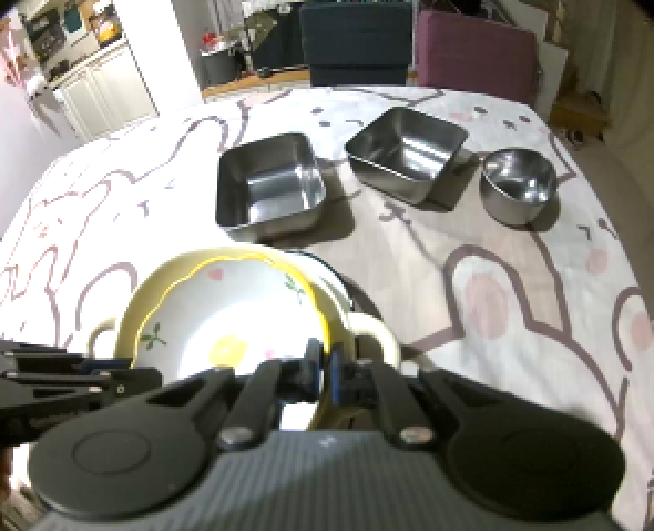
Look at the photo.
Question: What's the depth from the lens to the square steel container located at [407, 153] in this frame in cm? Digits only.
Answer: 35.6

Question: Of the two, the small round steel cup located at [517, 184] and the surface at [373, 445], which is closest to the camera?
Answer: surface at [373, 445]

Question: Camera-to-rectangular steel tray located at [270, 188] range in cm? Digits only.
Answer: 34.4

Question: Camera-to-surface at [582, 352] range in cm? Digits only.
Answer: 20.1

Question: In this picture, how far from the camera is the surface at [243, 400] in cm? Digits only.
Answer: 6.9

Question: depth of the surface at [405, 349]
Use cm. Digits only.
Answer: 22.9

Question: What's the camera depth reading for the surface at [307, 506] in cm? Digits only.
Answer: 3.8

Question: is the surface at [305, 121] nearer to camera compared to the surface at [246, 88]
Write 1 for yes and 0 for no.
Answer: 1

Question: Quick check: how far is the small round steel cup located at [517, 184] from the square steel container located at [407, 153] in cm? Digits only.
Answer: 14.6

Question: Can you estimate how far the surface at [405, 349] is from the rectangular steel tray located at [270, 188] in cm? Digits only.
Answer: 23.7

